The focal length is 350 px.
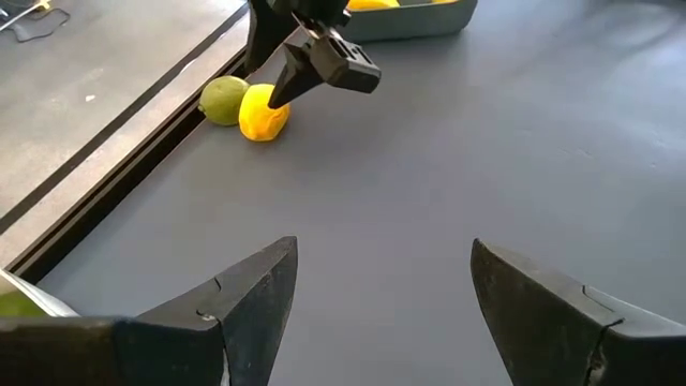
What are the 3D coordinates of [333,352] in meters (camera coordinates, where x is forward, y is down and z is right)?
(0.265, 0.118, -0.009)

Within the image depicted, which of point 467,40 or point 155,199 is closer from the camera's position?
point 155,199

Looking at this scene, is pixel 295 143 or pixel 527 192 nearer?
pixel 527 192

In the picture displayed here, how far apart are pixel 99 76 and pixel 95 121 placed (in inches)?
14.70

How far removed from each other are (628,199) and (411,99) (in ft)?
0.75

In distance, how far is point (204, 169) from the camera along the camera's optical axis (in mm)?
366

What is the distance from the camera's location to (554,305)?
0.225 ft

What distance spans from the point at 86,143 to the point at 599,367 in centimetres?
211.1

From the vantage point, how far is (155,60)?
6.523 ft

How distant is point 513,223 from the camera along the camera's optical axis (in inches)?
12.09

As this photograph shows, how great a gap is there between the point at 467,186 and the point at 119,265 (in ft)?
1.09

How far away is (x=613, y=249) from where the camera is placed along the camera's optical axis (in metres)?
0.29

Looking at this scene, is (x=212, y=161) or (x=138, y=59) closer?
(x=212, y=161)

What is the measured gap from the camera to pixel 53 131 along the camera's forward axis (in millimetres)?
1737

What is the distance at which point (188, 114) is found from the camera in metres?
0.39

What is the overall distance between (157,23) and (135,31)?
0.461ft

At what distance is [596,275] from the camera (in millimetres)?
279

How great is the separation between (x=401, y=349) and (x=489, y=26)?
1.353ft

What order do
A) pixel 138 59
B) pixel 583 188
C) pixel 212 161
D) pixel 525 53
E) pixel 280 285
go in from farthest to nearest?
1. pixel 138 59
2. pixel 525 53
3. pixel 212 161
4. pixel 583 188
5. pixel 280 285

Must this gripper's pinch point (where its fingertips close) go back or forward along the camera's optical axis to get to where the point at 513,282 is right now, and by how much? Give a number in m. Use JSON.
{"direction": "back", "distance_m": 0.028}

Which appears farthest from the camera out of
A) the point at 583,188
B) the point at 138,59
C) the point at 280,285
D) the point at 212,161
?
the point at 138,59

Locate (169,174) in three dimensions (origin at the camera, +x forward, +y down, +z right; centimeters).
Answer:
(36.6, -2.5, -18.7)

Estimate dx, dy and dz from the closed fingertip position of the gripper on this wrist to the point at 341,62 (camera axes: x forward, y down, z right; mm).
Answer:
(135, -114, -13)

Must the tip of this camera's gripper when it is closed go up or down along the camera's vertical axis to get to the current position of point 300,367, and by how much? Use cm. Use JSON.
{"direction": "down", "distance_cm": 10.9}

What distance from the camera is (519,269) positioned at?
0.08 metres

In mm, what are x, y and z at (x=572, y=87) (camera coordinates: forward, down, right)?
(384, -123, 253)

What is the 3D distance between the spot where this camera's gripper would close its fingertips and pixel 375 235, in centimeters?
20.3
